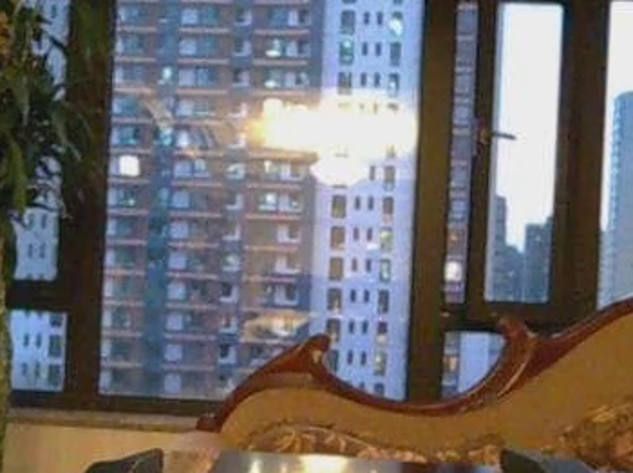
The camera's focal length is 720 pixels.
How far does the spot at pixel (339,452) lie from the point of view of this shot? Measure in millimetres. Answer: 1638 mm
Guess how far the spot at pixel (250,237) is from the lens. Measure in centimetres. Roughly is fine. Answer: 258 cm
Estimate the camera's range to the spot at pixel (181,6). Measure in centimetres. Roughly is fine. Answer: 260 cm
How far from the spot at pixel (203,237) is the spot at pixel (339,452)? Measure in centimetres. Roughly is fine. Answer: 115 cm
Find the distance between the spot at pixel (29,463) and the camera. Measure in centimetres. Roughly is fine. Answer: 239 cm
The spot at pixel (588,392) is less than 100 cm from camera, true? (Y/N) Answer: N
